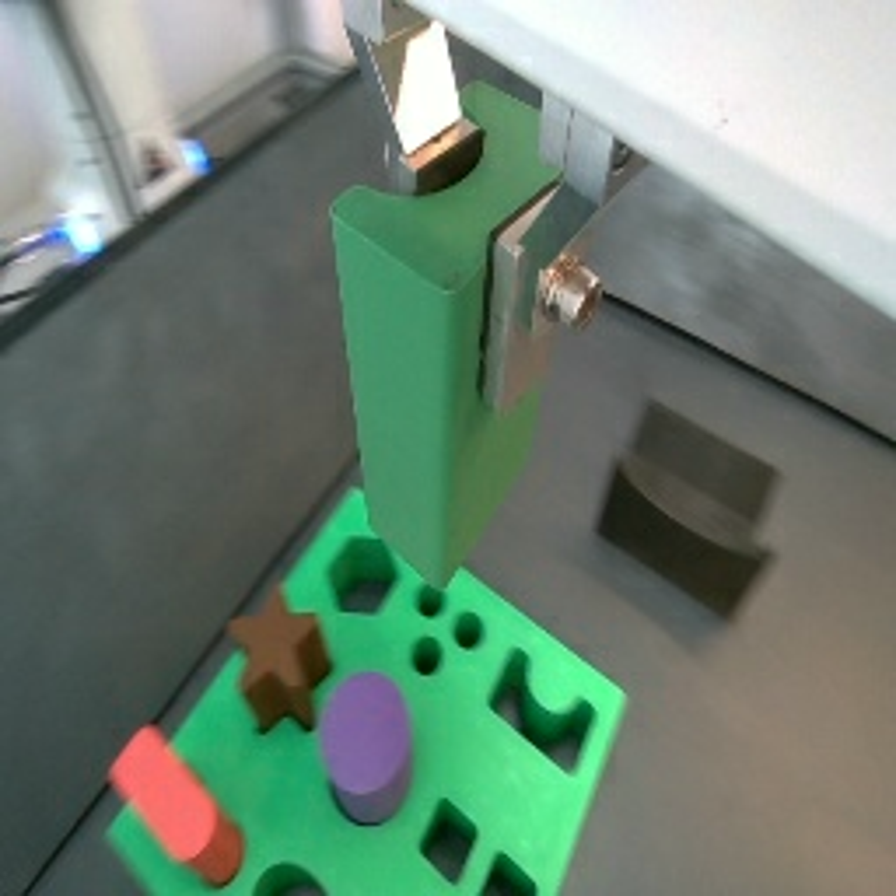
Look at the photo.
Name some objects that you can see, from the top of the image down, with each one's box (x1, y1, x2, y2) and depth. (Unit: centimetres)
black curved block: [598, 402, 777, 616]; 48.1 cm
brown star block: [228, 588, 332, 732]; 31.8 cm
purple cylinder: [318, 672, 413, 826]; 29.6 cm
red block: [108, 724, 245, 886]; 27.4 cm

